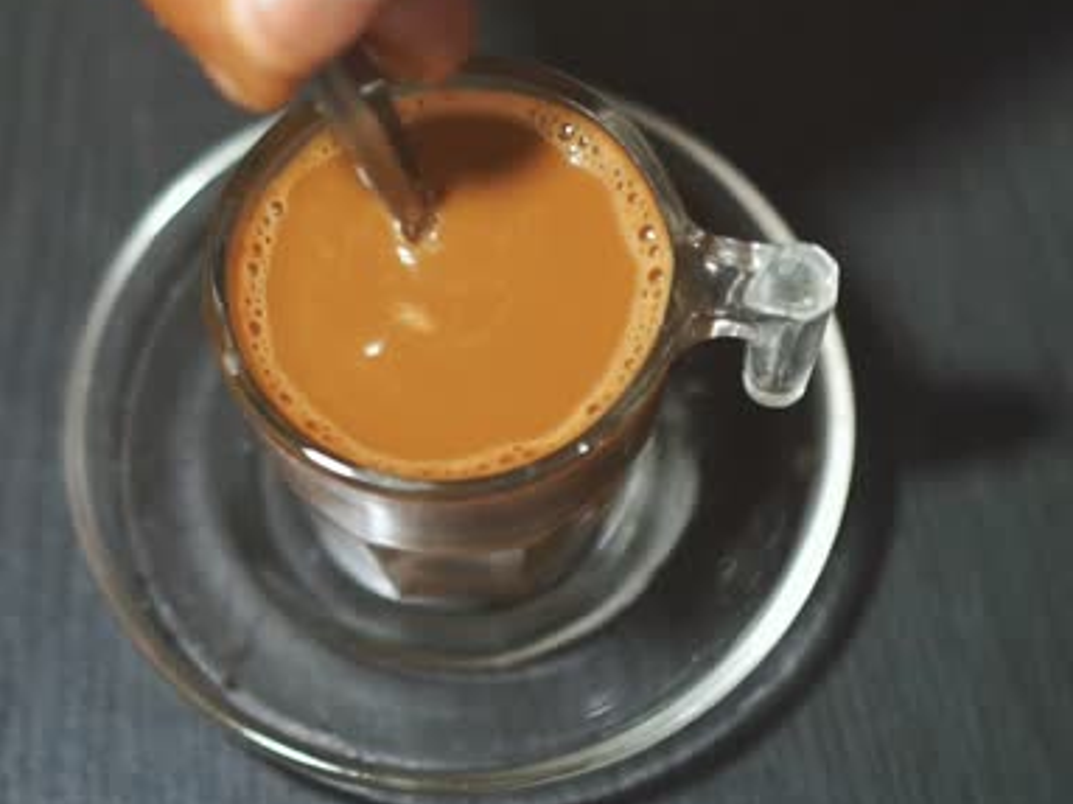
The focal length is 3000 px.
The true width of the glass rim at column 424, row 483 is 6.5cm.
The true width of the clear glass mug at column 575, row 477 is 6.3cm.
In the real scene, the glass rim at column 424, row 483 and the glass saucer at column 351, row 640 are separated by 4.8cm, point to point.
